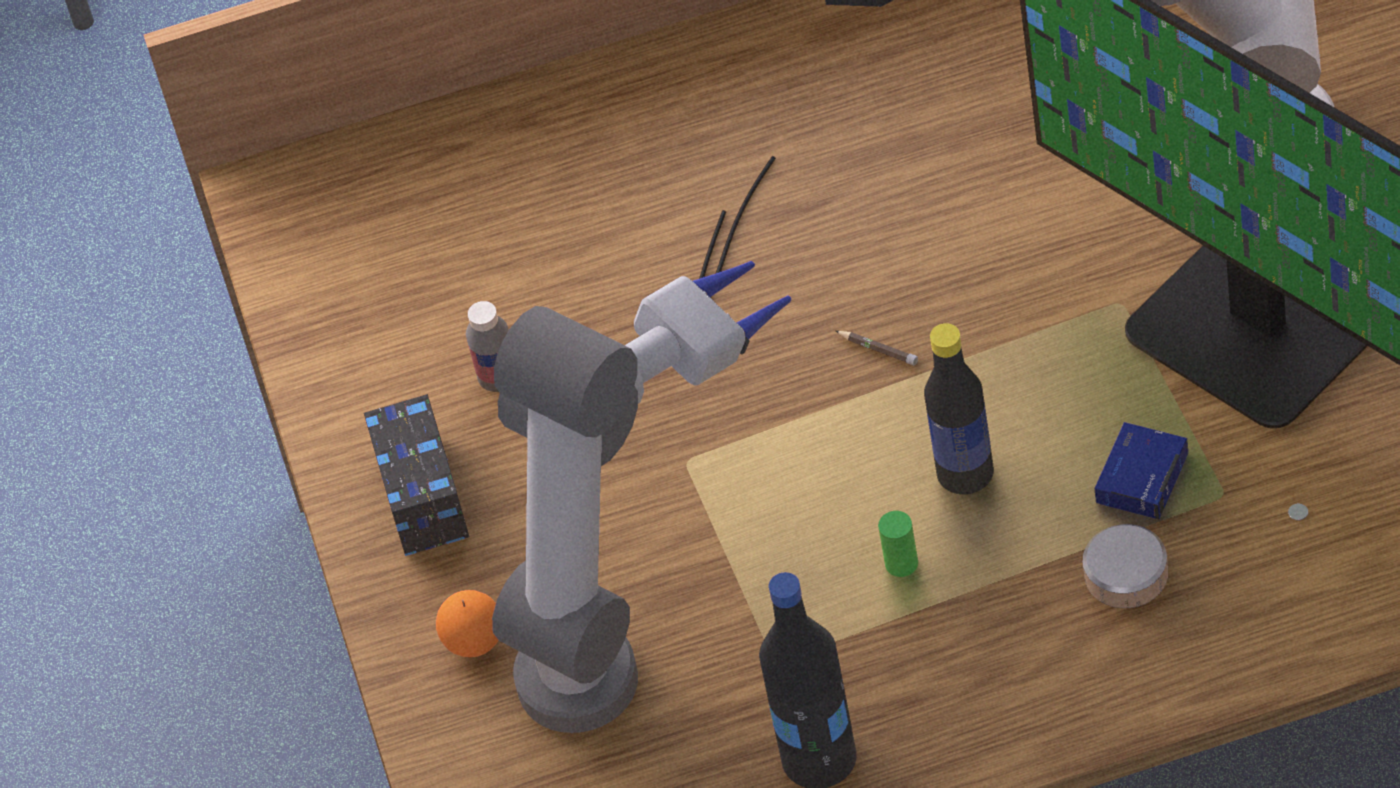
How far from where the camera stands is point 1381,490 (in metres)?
5.15

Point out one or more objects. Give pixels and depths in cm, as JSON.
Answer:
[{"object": "bottle", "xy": [485, 341], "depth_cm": 531.0}]

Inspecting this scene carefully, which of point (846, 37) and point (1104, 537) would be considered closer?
point (1104, 537)

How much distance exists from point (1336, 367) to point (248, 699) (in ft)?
4.78

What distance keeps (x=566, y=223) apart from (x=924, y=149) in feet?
1.31

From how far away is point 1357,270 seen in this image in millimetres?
5027

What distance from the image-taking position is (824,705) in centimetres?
490.9

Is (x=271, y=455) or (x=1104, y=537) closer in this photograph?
(x=1104, y=537)

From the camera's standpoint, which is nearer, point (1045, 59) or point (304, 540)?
point (1045, 59)

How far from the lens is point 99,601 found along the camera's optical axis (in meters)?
6.09

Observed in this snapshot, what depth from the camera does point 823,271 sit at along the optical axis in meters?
5.42

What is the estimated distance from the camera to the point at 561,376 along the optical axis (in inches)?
188.30

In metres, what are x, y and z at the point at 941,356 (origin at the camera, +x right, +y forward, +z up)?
(0.242, 5.053, 0.038)

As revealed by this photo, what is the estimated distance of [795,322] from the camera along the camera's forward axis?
17.646 feet

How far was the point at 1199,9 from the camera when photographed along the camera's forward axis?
5.23m

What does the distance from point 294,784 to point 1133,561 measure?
1244mm

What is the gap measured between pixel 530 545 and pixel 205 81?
831 millimetres

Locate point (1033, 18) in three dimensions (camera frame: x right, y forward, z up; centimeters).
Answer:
(34.1, 515.4, 38.4)
